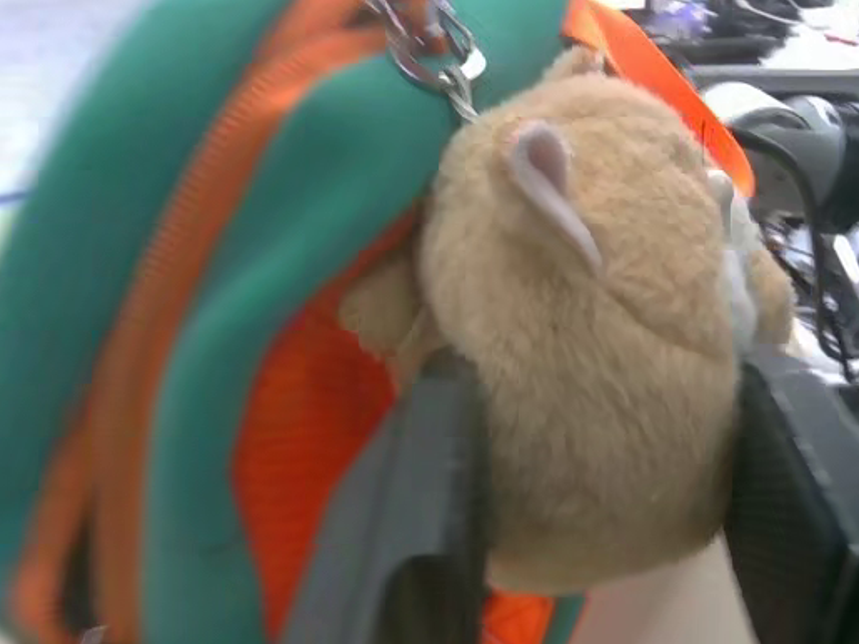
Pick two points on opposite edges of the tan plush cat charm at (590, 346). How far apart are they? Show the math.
True size ≈ 6.6 cm
Edge pixels: (465, 127), (704, 546)
Size in the image = √((704 - 465)² + (546 - 127)²) = 482 px
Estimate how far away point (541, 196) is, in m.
0.081
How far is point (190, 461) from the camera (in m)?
0.095
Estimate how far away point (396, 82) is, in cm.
9.4
